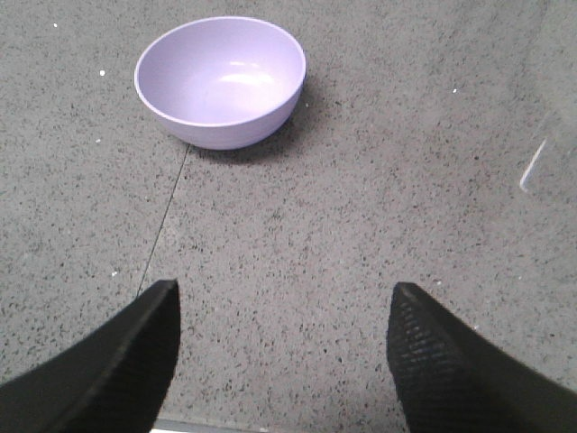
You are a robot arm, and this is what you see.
> Tell me the sideways offset of the bowl seen at (x=221, y=78) relative to the end effector. [inches] Just the number. Positive means right.
-2.2
> How far in the gripper's pointing direction does the bowl seen at (x=221, y=78) lie beyond the fingertips? [inches] Just the number.
12.4
> Gripper vs the bowl seen at (x=221, y=78) in the camera picture: move up or move down to point straight at it?
up
